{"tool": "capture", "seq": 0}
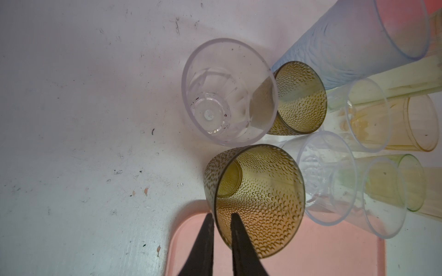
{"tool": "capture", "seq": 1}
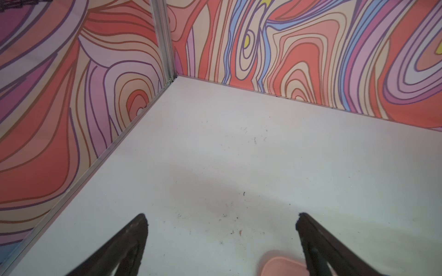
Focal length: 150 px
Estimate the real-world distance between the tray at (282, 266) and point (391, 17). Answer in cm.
56.7 centimetres
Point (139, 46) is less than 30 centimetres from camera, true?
No
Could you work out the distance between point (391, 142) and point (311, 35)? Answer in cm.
35.0 centimetres
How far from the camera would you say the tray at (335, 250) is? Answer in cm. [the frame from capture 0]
25.6 centimetres
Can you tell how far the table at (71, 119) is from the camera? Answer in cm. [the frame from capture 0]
16.0 centimetres
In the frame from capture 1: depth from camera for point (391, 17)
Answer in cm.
37.1 centimetres
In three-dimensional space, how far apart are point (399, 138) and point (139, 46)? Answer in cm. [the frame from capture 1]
77.2 centimetres
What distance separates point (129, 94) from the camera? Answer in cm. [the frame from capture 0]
18.0 centimetres
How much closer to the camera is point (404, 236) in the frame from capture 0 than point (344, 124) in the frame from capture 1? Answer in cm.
13.2 centimetres
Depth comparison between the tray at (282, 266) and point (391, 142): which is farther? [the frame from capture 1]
Point (391, 142)
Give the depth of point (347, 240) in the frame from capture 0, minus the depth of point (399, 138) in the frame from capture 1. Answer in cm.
-17.0 centimetres
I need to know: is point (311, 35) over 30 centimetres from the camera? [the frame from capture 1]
Yes
